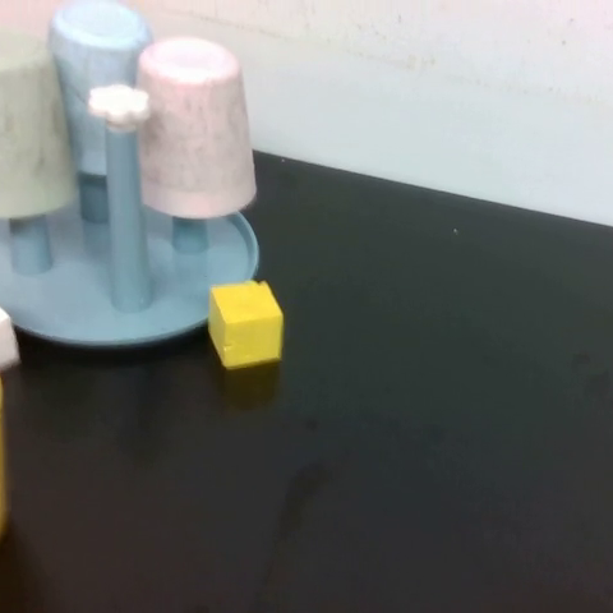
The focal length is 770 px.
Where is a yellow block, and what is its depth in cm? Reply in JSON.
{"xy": [244, 312], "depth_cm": 42.6}
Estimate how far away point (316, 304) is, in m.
0.487
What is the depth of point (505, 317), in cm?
51.1
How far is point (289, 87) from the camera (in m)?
0.605
